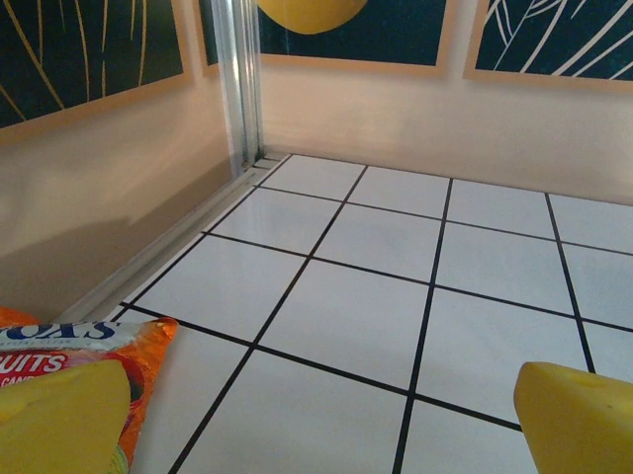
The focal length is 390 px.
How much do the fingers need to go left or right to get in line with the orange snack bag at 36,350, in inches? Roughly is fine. 6 in to the left.
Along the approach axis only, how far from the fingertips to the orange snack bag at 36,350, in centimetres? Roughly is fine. Approx. 8 cm.
